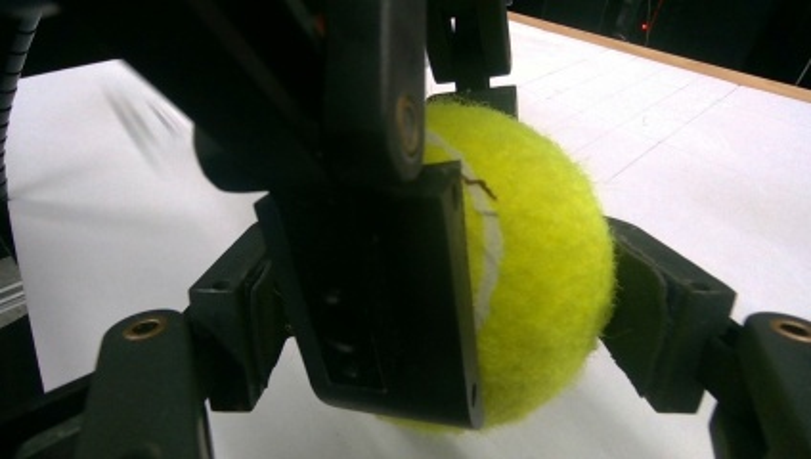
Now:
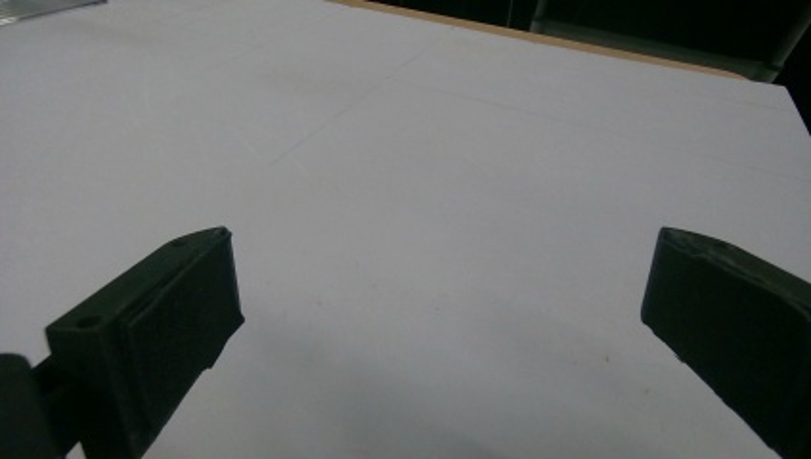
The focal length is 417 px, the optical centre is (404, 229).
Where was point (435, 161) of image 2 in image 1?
out of view
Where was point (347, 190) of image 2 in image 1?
out of view
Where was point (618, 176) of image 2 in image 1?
out of view
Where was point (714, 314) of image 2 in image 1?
on the gripper
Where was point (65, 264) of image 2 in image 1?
out of view
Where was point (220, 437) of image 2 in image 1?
out of view
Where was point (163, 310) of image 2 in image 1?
on the gripper
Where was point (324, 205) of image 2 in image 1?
out of view
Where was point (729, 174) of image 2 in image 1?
out of view
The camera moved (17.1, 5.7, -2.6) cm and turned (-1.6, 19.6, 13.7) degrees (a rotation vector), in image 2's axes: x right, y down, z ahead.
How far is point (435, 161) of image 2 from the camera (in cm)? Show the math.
Same point in image 1: out of view, so can't triangulate
Depth by eye ≈ 23.1 cm
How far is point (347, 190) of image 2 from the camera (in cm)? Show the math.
Same point in image 1: out of view, so can't triangulate
Depth by eye ≈ 20.7 cm
